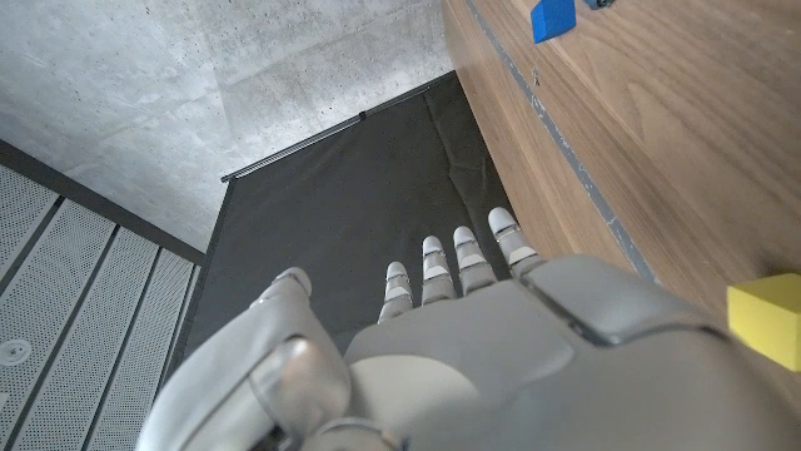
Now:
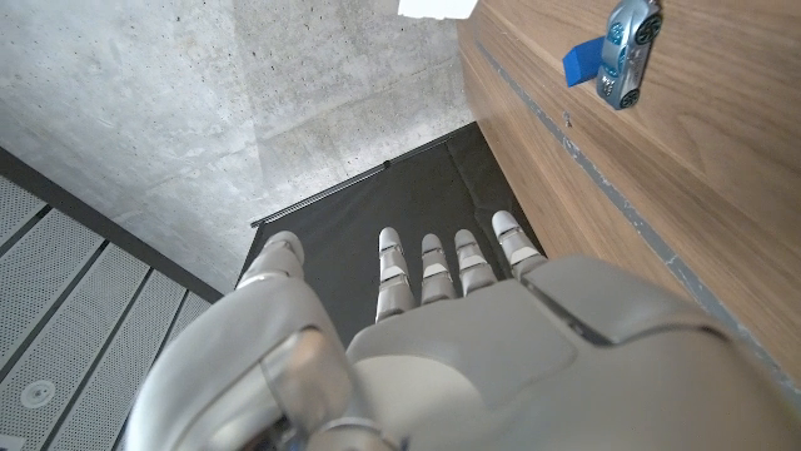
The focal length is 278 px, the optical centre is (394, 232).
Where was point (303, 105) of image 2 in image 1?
[268, 46]
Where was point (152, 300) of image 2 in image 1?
[123, 258]
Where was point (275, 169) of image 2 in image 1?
[243, 119]
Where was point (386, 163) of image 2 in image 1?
[361, 114]
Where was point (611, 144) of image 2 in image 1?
[571, 106]
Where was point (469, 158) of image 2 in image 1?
[447, 111]
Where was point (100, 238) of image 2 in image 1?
[54, 194]
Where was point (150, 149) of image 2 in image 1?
[96, 94]
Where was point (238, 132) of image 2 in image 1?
[196, 76]
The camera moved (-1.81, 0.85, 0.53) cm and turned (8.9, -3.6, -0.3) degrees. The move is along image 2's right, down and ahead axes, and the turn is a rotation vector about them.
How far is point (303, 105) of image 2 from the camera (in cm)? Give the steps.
Match in image 1: (268, 46)
Lens distortion: small, but non-square pixels can throw off triangulation
Depth ≈ 91.9 cm
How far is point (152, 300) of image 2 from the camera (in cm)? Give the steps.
Match in image 1: (123, 258)
Lens distortion: small
Without the rotation = (123, 258) rotated by (-8.9, 3.6, 0.3) degrees = (149, 298)
Disparity in x = 149 − 152 = -3 px, too small to triangulate
Depth ≈ 122.9 cm
